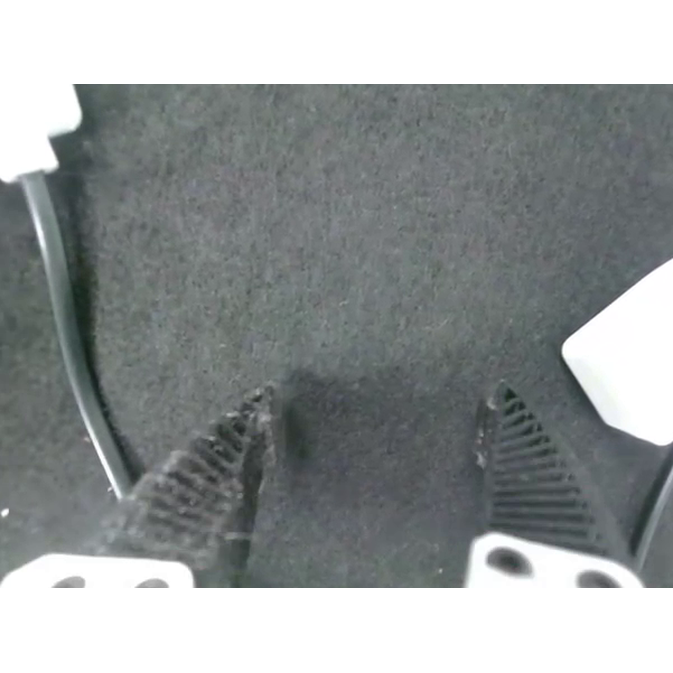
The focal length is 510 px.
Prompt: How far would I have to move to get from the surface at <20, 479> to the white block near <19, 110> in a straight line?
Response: about 0.086 m

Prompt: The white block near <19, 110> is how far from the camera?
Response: about 0.103 m

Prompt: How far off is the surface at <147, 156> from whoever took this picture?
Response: about 0.119 m

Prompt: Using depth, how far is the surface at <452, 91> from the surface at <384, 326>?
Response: about 0.060 m

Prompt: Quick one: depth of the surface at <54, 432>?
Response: about 0.124 m

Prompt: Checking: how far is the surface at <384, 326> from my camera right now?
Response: about 0.132 m

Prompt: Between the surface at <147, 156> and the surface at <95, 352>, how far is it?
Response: about 0.048 m

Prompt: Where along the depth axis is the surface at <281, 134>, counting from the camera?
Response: about 0.122 m

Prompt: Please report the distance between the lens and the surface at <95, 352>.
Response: about 0.123 m

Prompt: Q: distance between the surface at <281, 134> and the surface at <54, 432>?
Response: about 0.091 m

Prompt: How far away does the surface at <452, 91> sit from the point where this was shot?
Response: about 0.126 m

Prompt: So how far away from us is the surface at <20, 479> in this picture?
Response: about 0.124 m

